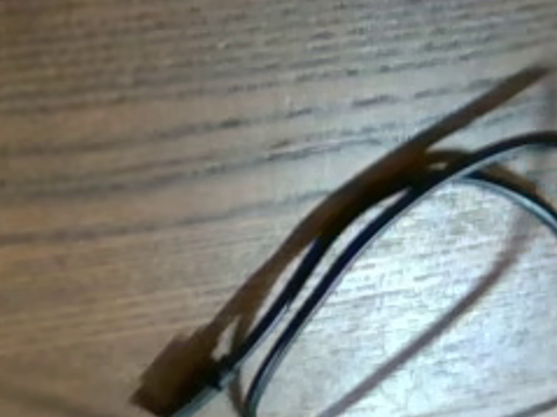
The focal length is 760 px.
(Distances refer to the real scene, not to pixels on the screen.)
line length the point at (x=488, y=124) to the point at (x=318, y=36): 1.7 in
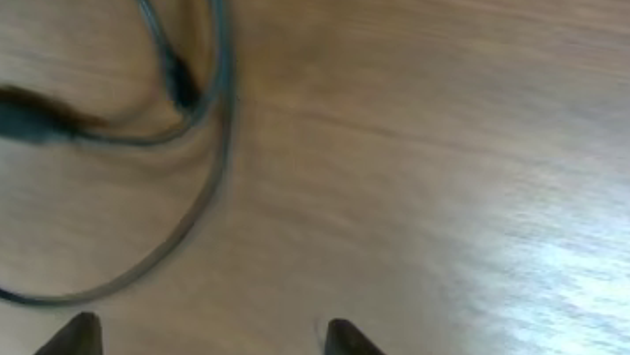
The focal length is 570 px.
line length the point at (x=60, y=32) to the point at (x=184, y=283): 4.3 in
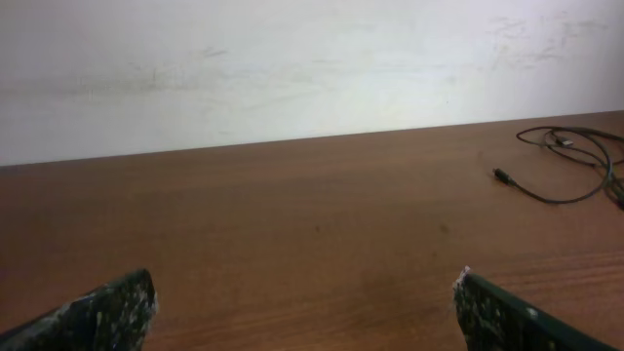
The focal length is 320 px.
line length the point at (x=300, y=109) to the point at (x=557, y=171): 17.3 in
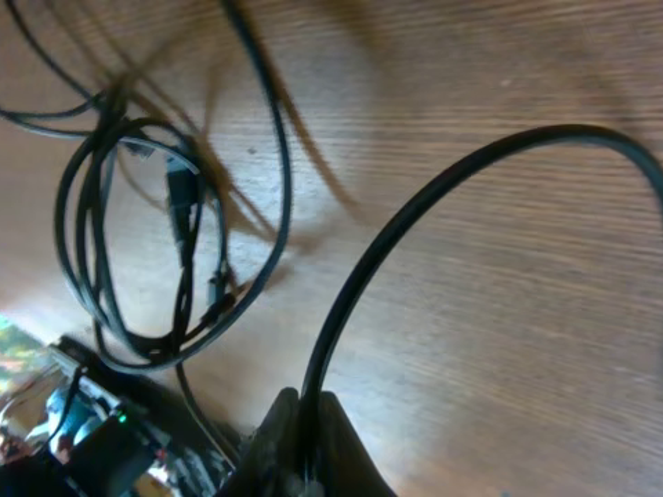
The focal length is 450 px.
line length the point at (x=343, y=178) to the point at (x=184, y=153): 3.4 in
